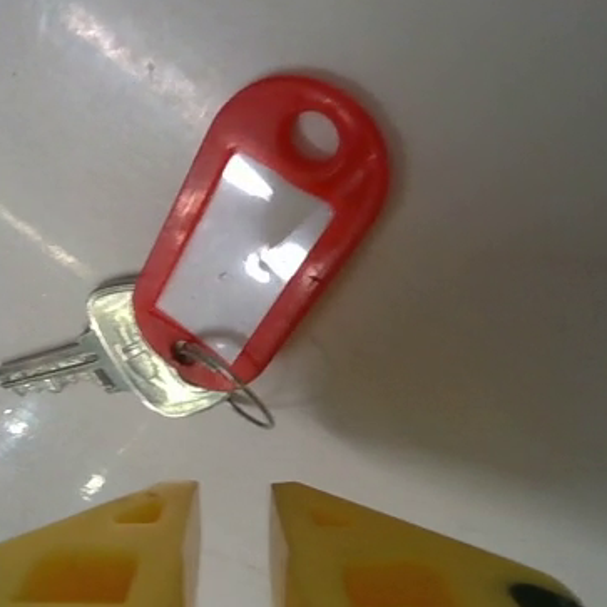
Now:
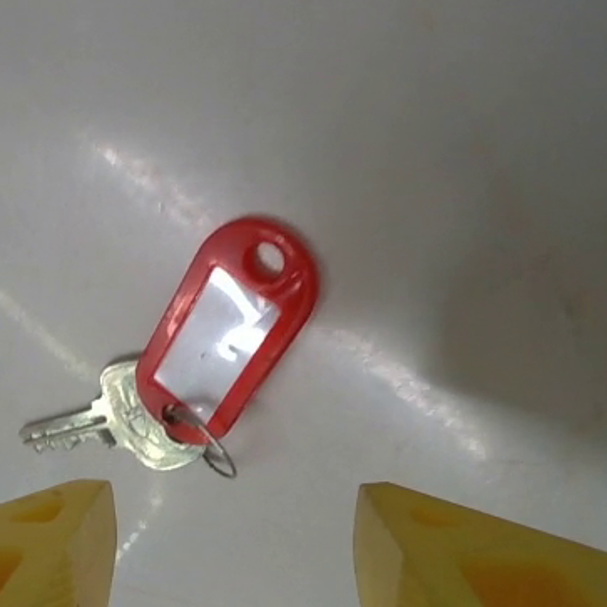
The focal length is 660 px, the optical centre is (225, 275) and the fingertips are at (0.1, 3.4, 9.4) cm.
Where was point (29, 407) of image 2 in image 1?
[4, 342]
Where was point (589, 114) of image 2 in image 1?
out of view
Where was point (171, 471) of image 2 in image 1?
[186, 418]
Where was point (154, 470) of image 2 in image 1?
[165, 417]
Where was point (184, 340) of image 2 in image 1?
[196, 255]
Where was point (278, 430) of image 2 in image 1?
[326, 370]
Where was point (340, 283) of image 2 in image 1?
[422, 168]
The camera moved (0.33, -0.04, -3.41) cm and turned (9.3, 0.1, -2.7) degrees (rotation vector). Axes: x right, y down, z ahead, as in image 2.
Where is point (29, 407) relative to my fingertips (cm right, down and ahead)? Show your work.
Same point in image 1: (4, 342)
Lens distortion: small
Without the rotation = (4, 342) rotated by (-9.3, -0.1, 2.7) degrees = (-9, 442)
Disparity in x = -9 - 29 = -38 px
Pixels from centre = -9 - 225 = -234 px
Depth = (focal length * move right - pixels from centre * move ahead) / disparity = (660 * 0.33 - (-234) * (-3.41)) / (-38) = (217.8 - 797.94) / (-38) = -580.14 / (-38) = 15.3 cm
Right of the camera = (x - centre x) * depth / focal length = (29 - 225) * 15.3 / 660 = -4.5 cm
Down from the camera = (y - centre y) * depth / focal length = (407 - 275) * 15.3 / 660 = 3.1 cm
From the fingertips = (right, down, depth) - fingertips = (-4.5, 3.1, 15.3) - (0.1, 3.4, 9.4) = (-4.6, -0.3, 5.9) cm
Between the fingers? no
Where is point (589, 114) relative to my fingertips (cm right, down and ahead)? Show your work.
Same point in image 1: out of view, so can't triangulate
Depth by eye ~ 8.2 cm
Right of the camera = (x - centre x) * depth / focal length = (589 - 225) * 8.2 / 660 = 4.5 cm
Down from the camera = (y - centre y) * depth / focal length = (114 - 275) * 8.2 / 660 = -2.0 cm
From the fingertips = (right, down, depth) - fingertips = (4.5, -2.0, 8.2) - (0.1, 3.4, 9.4) = (4.4, -5.4, -1.2) cm
Between the fingers? no
